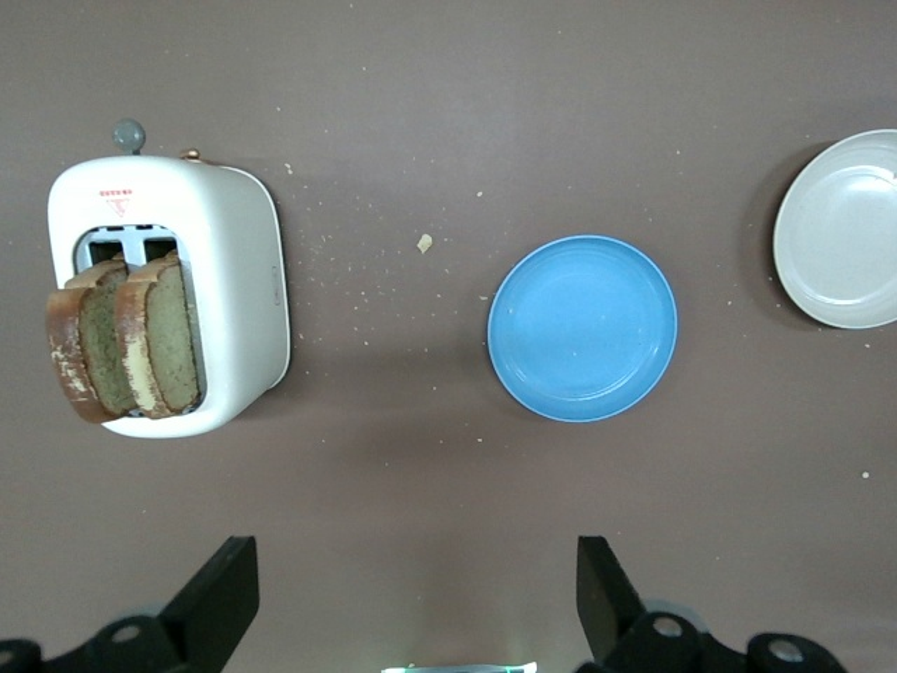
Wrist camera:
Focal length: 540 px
1. What sign is the toasted slice at <150, 302>'s horizontal offset from centre if rightward counts as positive, positive or negative?
[A] positive
[B] negative
[B]
2. To bring the bread slice at <86, 356> to the middle of the view, should the image content be dragged right or left?
[A] right
[B] left
[A]
